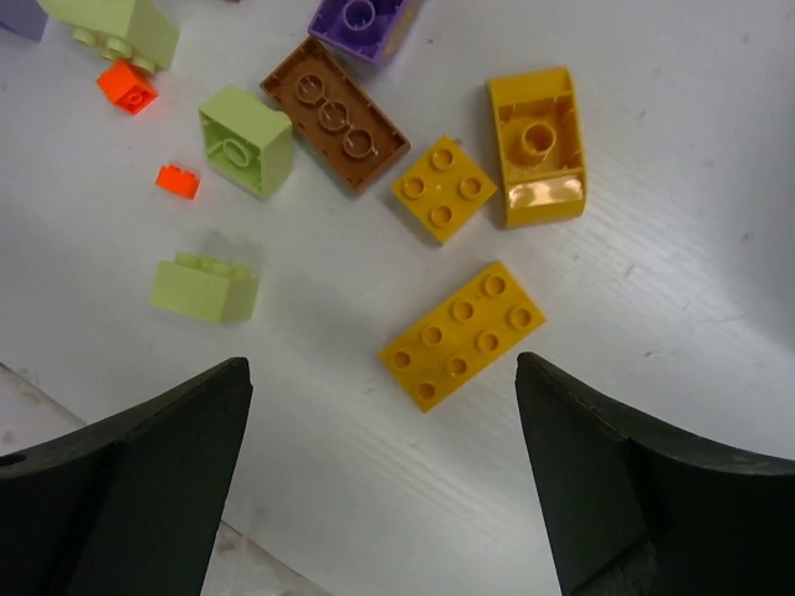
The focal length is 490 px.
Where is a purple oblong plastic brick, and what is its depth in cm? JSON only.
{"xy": [365, 27], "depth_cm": 19.6}
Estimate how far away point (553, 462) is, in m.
0.11
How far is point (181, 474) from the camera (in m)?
0.10
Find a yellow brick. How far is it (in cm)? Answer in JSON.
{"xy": [481, 322], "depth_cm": 19.9}
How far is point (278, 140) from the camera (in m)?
0.20
